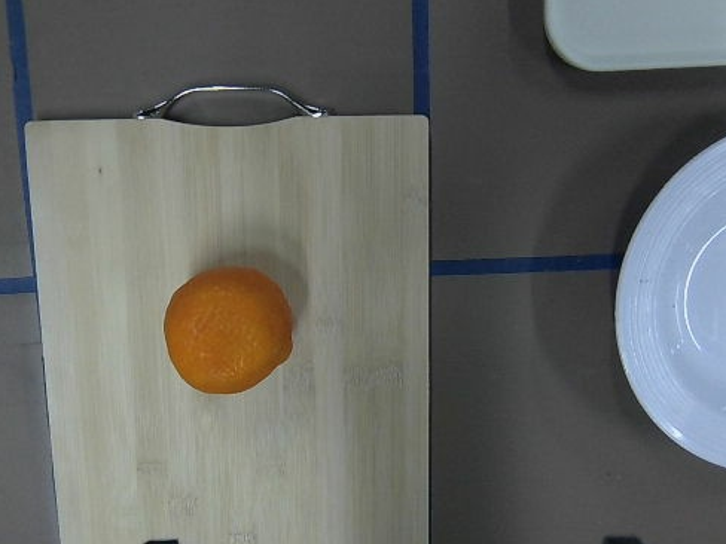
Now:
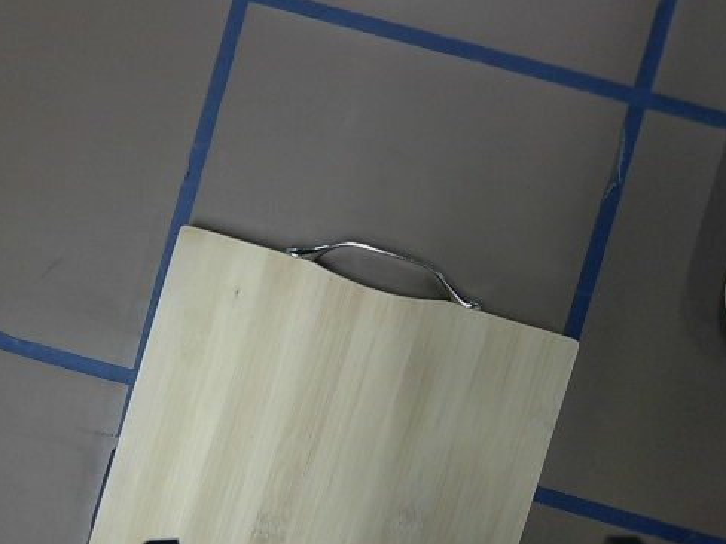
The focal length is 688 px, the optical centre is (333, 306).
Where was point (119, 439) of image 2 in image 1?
[43, 343]
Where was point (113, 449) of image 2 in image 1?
[42, 354]
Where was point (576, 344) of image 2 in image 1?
[425, 119]
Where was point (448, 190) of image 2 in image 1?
[265, 10]
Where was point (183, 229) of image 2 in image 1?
[27, 127]
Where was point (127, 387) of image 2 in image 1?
[34, 294]
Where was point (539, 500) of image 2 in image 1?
[436, 272]
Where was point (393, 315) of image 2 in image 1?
[252, 145]
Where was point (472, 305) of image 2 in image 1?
[321, 113]
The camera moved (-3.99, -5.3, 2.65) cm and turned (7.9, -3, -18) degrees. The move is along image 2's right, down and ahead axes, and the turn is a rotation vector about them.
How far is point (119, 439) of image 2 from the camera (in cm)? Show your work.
Match in image 1: (43, 343)
Lens distortion: small
With the camera's turn undone = (43, 343) rotated by (-7.9, 3, 18) degrees = (70, 351)
Parallax in y = 351 - 439 = -88 px
Pixels from centre = 351 - 306 = 45 px
Depth = (focal length * move down - pixels from centre * move ahead) / parallax = (688 * (-5.3) - 45 * 2.65) / (-88) = (-3646.4 - 119.25) / (-88) = -3765.65 / (-88) = 42.8 cm
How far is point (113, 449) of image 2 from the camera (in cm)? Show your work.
Match in image 1: (42, 354)
Lens distortion: small
With the camera's turn undone = (42, 354) rotated by (-7.9, 3, 18) degrees = (65, 361)
Parallax in y = 361 - 449 = -88 px
Pixels from centre = 361 - 306 = 55 px
Depth = (focal length * move down - pixels from centre * move ahead) / parallax = (688 * (-5.3) - 55 * 2.65) / (-88) = (-3646.4 - 145.75) / (-88) = -3792.15 / (-88) = 43.1 cm
